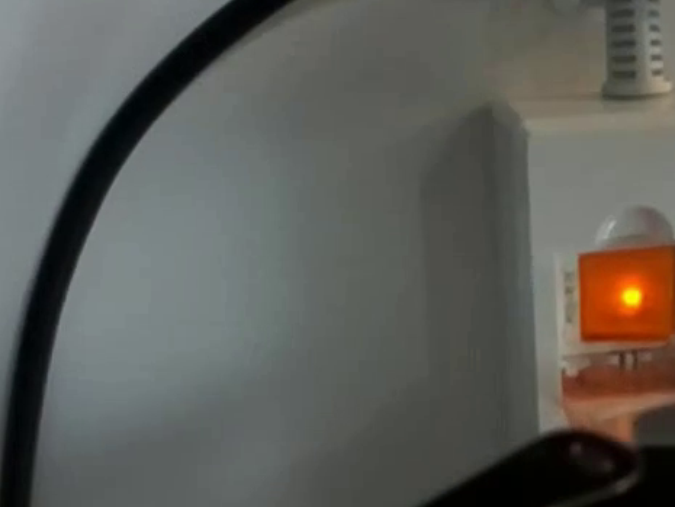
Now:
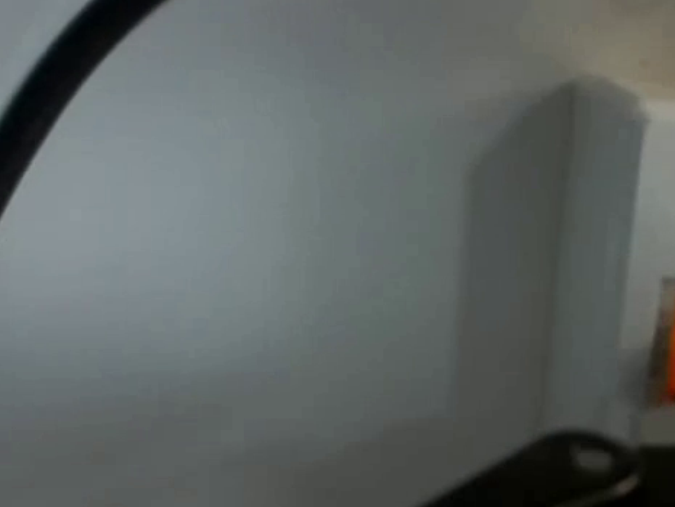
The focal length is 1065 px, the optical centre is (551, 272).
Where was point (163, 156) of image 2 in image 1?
[183, 215]
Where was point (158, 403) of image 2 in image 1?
[208, 403]
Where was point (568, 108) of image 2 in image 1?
[487, 124]
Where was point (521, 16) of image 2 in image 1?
[438, 67]
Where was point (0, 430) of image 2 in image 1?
[92, 441]
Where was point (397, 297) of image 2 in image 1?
[377, 296]
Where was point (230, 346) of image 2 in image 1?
[255, 352]
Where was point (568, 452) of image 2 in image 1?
on the gripper
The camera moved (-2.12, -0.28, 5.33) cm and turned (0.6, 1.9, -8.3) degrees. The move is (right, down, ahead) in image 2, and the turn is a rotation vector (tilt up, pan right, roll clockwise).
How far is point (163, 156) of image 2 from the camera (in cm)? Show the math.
In image 1: (183, 215)
Lens distortion: small
With the camera's turn undone = (183, 215) rotated by (-0.6, -1.9, 8.3) degrees = (155, 170)
Shift in y = 170 - 156 = 14 px
Pixels from centre = 170 - 272 = -102 px
Depth = (focal length * move down - pixels from centre * move ahead) / shift = (1065 * (-0.28) - (-102) * 5.33) / 14 = (-298.2 - (-543.66)) / 14 = 245.46 / 14 = 17.5 cm
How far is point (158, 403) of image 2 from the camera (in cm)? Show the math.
In image 1: (208, 403)
Lens distortion: small
With the camera's turn undone = (208, 403) rotated by (-0.6, -1.9, 8.3) degrees = (152, 362)
Shift in y = 362 - 403 = -41 px
Pixels from centre = 362 - 272 = 90 px
Depth = (focal length * move down - pixels from centre * move ahead) / shift = (1065 * (-0.28) - 90 * 5.33) / (-41) = (-298.2 - 479.7) / (-41) = -777.9 / (-41) = 19.0 cm
